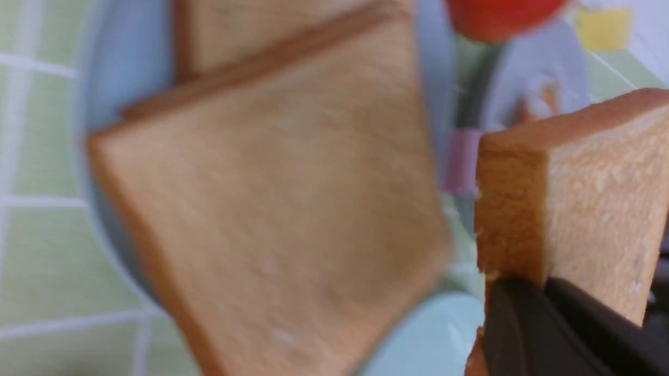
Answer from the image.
the point at [363, 332] depth (from camera): 17.7 cm.
the point at [151, 74] depth (from camera): 15.2 cm.
the point at [163, 296] depth (from camera): 13.6 cm.
the point at [363, 209] depth (from camera): 17.2 cm.
the point at [67, 46] depth (from camera): 14.3 cm.
the point at [162, 313] depth (from camera): 17.8 cm.
depth at the point at [43, 87]: 14.0 cm.
